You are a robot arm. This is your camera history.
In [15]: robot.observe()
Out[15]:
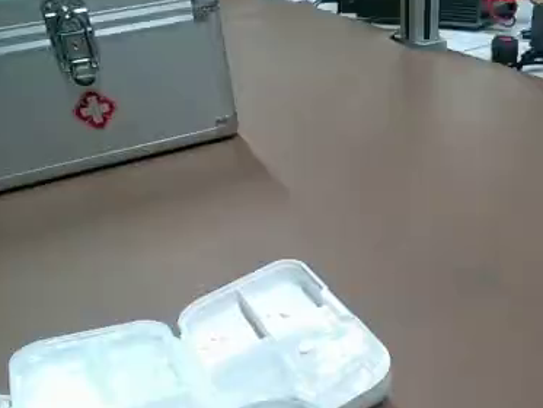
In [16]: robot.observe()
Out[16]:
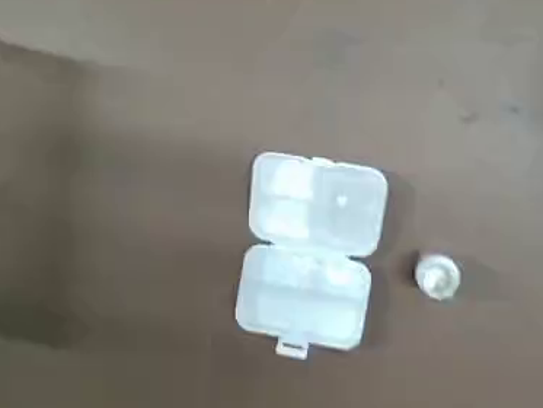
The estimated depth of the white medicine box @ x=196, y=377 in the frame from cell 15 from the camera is 25 centimeters.
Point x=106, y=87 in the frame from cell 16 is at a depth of 51 centimeters.
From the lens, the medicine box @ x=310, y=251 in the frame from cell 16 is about 47 centimeters away.
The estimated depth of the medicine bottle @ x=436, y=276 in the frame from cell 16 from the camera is 42 centimeters.
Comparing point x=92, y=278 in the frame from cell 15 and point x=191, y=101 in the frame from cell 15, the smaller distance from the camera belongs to point x=92, y=278 in the frame from cell 15.
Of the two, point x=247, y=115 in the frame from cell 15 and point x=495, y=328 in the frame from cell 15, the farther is point x=247, y=115 in the frame from cell 15.
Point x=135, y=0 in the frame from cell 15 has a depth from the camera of 48 centimeters.
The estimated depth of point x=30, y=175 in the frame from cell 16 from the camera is 54 centimeters.
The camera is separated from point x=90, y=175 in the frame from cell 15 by 53 centimeters.
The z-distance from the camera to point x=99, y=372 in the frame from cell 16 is 54 centimeters.
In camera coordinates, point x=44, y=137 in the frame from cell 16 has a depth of 53 centimeters.
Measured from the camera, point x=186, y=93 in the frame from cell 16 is 50 centimeters away.
